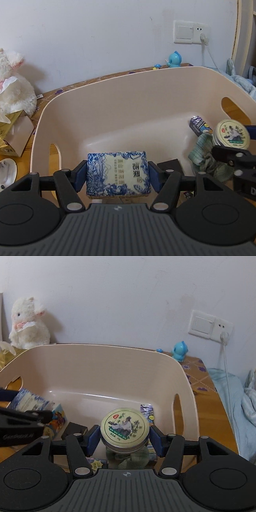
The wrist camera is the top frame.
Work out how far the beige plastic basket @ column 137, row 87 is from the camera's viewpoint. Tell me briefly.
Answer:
9.1 inches or so.
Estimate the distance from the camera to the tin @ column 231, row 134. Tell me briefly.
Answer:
5.8 inches, roughly.
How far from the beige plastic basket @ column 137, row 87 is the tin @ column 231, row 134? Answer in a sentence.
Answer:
My estimate is 6.2 inches.
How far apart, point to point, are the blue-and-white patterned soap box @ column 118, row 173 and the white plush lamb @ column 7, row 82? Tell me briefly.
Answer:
roughly 14.0 inches
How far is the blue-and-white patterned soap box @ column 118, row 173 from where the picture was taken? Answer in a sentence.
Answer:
Its depth is about 5.3 inches.
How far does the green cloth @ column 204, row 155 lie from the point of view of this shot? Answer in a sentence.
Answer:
That's 7.8 inches.
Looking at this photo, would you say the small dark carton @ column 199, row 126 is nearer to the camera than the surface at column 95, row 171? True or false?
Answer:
False.
